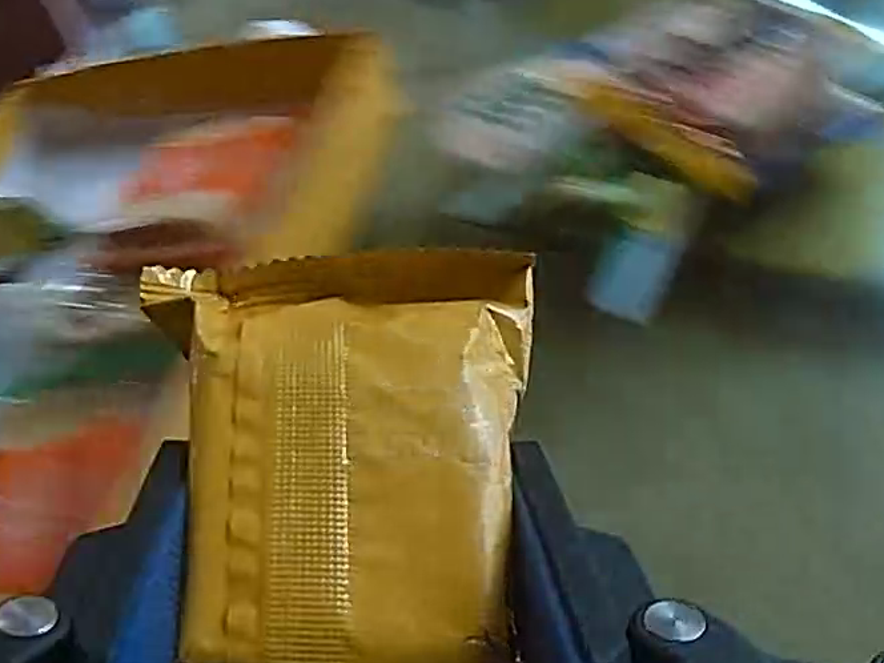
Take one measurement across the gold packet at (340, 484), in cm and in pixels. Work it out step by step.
Physical size ~ 4.3 cm
Edge pixels: (189, 488), (510, 481)
Size in the image = sqrt((510 - 189)**2 + (488 - 481)**2) = 321 px
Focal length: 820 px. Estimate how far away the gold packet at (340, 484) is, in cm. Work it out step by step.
Distance = focal length * physical size / size in the image = 820 * 4.3 / 321 = 11.0 cm
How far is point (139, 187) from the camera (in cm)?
31.8
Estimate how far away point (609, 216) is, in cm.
24.9
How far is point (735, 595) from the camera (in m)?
0.199
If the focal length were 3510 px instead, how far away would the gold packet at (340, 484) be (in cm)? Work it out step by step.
Distance = focal length * physical size / size in the image = 3510 * 4.3 / 321 = 47.0 cm
